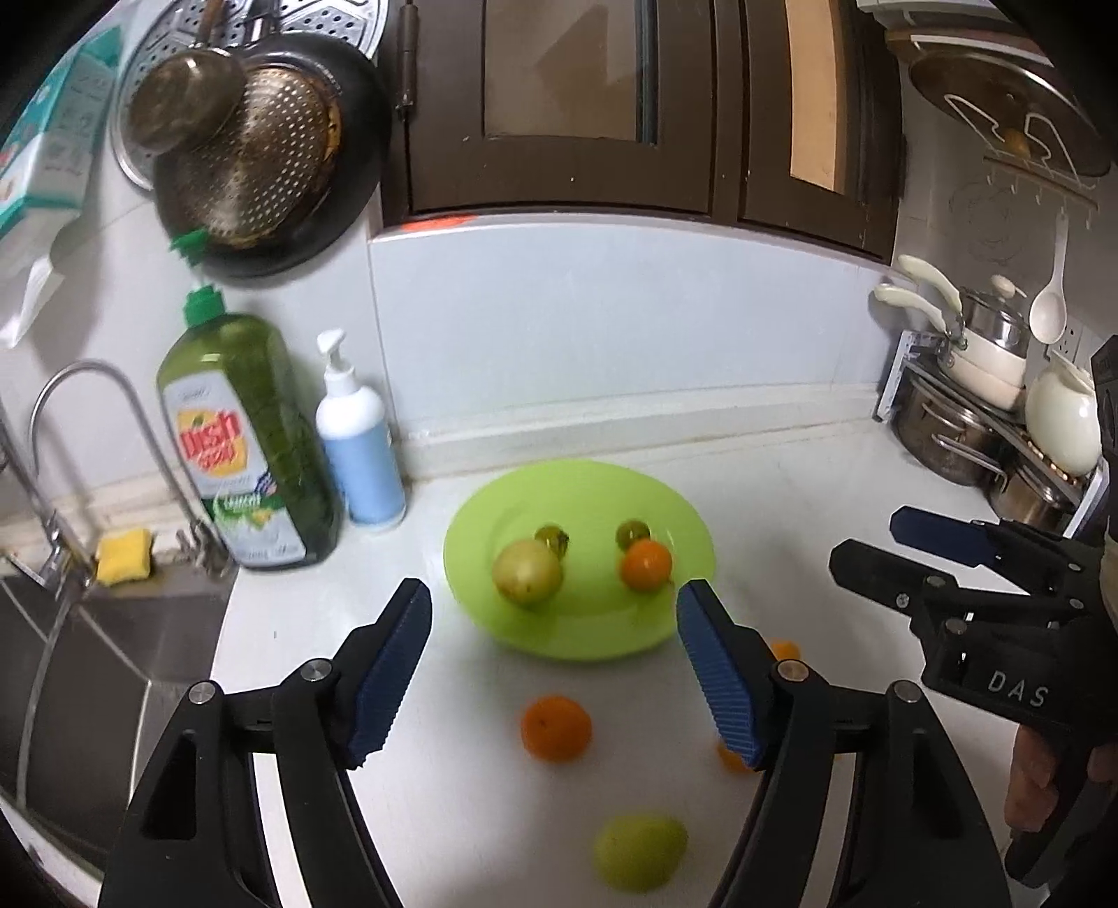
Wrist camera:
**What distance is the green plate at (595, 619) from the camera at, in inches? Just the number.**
11.8

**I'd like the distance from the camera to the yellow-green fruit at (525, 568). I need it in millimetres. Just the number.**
287

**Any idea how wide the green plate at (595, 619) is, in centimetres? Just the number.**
21.7

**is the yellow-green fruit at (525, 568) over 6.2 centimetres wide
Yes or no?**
No

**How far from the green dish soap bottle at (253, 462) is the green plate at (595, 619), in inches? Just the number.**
11.0

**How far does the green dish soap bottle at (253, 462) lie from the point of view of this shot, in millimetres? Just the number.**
260

